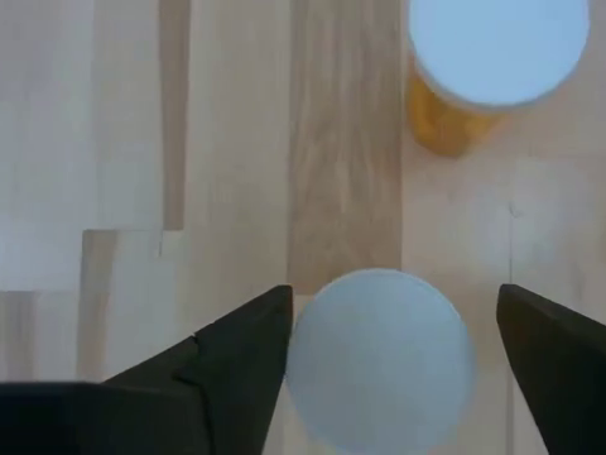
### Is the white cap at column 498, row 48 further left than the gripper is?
no

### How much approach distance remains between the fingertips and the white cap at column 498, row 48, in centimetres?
1.5

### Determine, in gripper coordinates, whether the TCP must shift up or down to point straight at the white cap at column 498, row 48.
up

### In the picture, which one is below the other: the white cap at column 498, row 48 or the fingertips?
the fingertips

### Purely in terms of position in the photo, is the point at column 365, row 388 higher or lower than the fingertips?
lower

